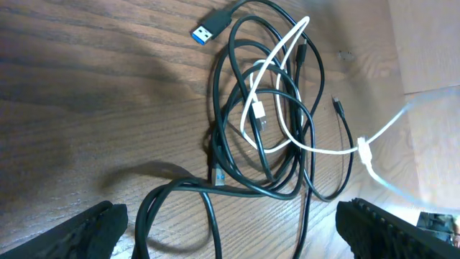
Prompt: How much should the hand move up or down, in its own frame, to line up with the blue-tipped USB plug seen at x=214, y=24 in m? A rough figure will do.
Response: Up: 0.07 meters

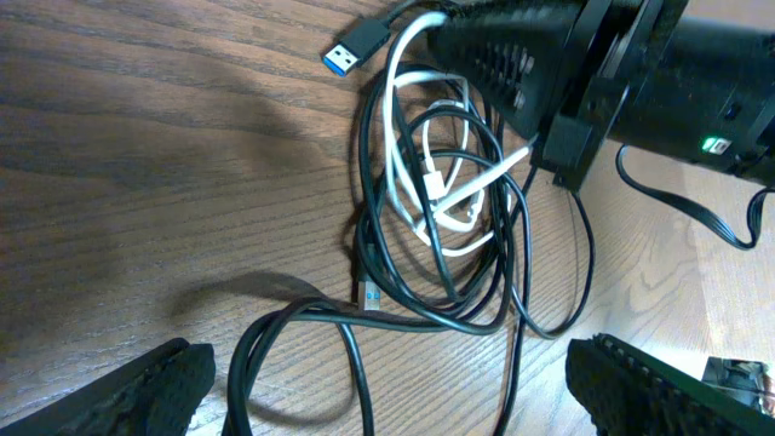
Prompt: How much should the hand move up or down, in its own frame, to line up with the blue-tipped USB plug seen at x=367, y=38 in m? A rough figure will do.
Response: Up: 0.07 meters

